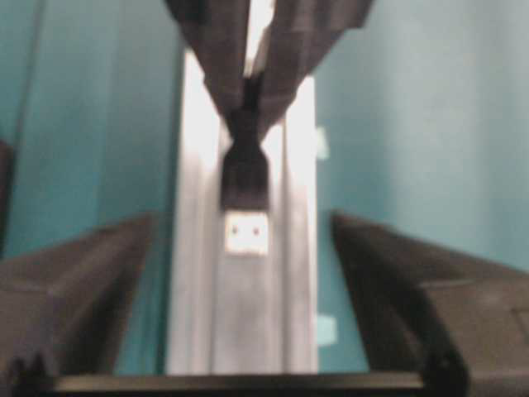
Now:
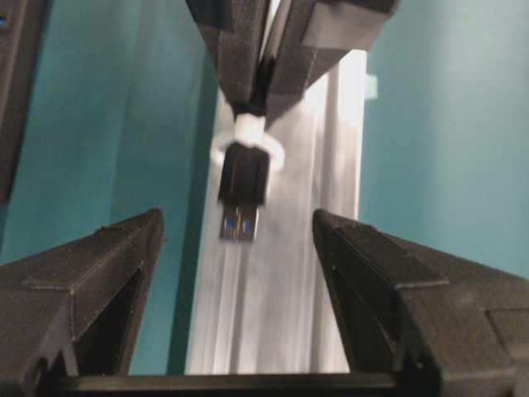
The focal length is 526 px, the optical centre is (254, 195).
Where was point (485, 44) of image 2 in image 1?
hidden
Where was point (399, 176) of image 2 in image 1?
out of view
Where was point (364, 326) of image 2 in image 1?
on the gripper
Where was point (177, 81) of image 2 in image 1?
[128, 341]
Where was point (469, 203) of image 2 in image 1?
out of view
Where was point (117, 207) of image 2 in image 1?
out of view
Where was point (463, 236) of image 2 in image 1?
out of view
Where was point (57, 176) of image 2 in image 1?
out of view
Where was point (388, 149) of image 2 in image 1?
out of view
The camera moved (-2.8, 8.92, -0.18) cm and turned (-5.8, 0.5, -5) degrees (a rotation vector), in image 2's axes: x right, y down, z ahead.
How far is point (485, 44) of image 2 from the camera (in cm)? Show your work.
In image 1: hidden, so can't triangulate
Depth by eye ≈ 24.9 cm
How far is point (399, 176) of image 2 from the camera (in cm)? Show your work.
In image 1: out of view, so can't triangulate
Depth by eye ≈ 23.5 cm
